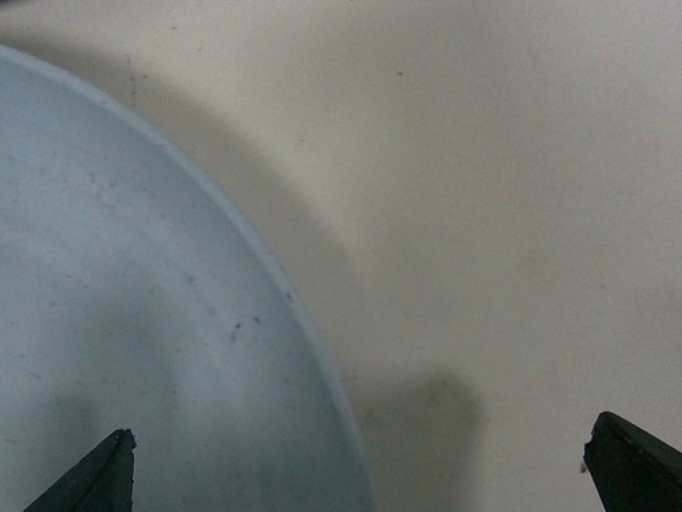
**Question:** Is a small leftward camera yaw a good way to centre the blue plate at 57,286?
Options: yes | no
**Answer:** yes

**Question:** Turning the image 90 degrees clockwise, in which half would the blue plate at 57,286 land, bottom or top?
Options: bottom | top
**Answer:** top

